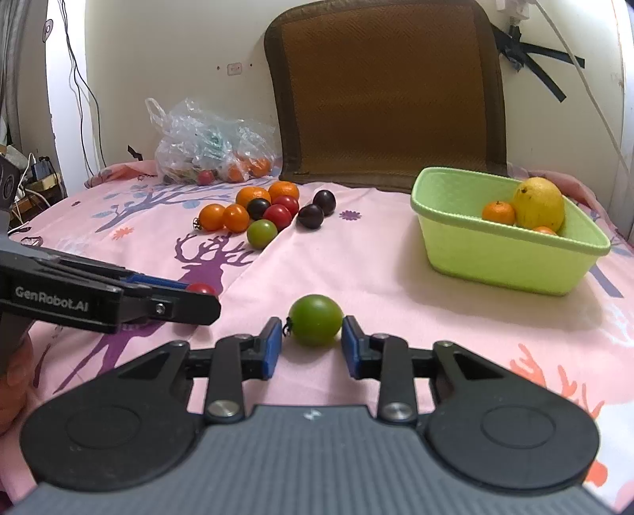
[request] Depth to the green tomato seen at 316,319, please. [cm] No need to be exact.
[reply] 14 centimeters
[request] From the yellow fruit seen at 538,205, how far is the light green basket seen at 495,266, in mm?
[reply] 107 millimeters
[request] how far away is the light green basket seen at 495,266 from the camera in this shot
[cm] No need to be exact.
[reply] 17 centimeters
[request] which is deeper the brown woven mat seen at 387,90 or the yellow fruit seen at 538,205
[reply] the brown woven mat
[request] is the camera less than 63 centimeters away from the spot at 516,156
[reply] yep
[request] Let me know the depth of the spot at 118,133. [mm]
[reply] 643 millimeters
